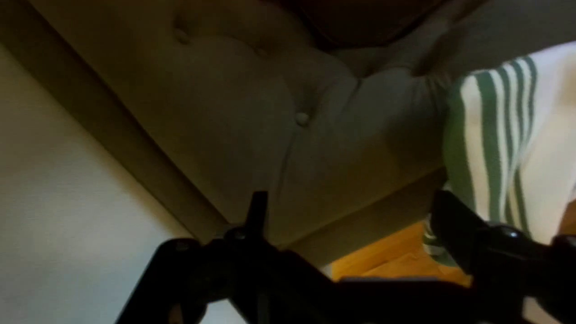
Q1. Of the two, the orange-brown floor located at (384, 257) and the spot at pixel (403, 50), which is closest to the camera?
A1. spot at pixel (403, 50)

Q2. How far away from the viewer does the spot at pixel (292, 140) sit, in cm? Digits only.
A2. 40.3

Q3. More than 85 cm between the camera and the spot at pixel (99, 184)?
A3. No

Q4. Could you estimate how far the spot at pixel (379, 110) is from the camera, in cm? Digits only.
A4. 36.3

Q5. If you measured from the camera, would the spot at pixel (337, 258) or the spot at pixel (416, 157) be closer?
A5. spot at pixel (416, 157)

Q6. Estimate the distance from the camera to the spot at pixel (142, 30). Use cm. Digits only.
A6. 35.6

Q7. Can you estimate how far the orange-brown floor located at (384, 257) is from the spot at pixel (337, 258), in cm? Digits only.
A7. 105.0

